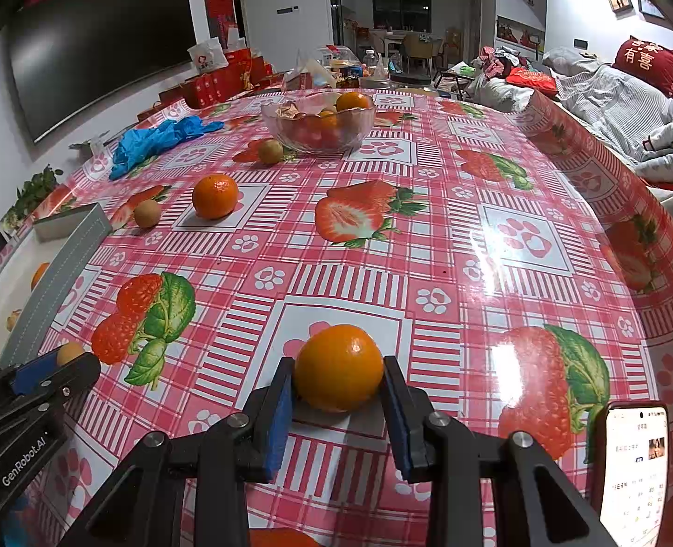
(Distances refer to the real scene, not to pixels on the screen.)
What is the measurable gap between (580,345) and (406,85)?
0.71 m

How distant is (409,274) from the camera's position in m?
0.16

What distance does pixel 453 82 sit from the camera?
172.6cm

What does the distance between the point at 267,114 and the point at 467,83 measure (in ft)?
7.39

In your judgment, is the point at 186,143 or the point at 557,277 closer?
the point at 557,277

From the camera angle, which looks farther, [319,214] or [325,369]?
[319,214]

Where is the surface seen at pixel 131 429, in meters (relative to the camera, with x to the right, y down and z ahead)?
(-0.108, 0.079, 0.104)

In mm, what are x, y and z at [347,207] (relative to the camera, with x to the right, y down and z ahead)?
(9, -50, 213)

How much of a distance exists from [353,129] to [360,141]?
2.4 centimetres

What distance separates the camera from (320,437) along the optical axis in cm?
10.5

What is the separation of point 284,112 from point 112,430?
33.5 cm

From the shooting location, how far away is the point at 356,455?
0.10 m

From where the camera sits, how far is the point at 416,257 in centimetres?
17.5

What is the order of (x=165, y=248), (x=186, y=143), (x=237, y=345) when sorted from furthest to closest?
(x=186, y=143)
(x=165, y=248)
(x=237, y=345)

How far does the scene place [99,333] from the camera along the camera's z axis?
0.481 ft

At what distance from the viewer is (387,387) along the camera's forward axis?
9.3 cm

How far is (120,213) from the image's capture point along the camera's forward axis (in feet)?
0.84
